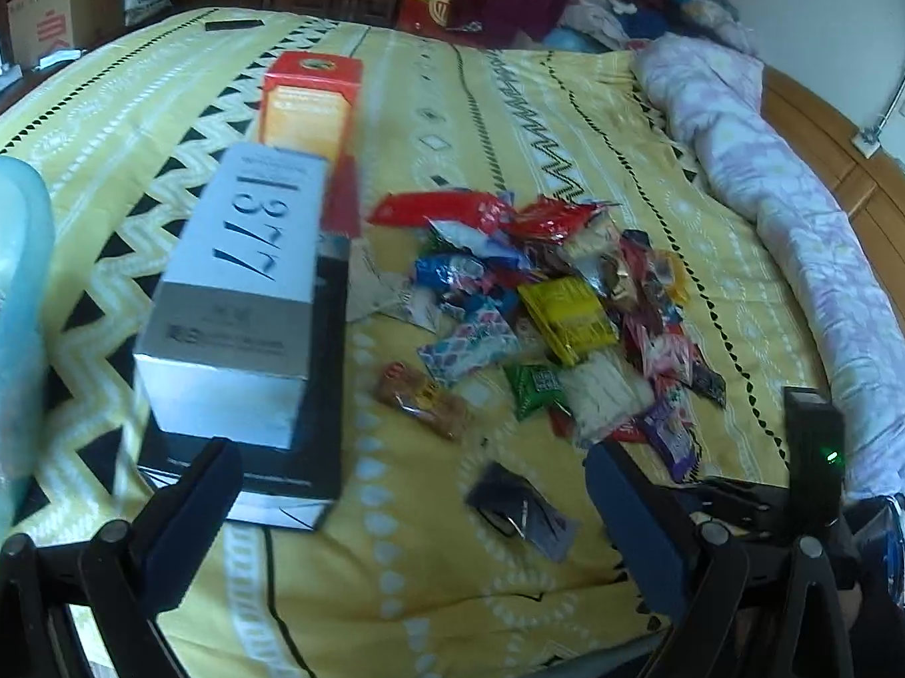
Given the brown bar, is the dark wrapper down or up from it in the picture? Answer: down
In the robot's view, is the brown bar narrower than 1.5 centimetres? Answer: No.
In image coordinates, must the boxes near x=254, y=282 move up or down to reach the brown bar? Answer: down
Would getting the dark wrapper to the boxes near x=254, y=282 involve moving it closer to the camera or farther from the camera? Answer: closer
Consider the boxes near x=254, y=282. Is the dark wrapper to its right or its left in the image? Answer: right
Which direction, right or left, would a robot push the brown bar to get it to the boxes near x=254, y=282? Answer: left
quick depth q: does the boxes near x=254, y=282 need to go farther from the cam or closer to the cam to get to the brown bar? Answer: farther
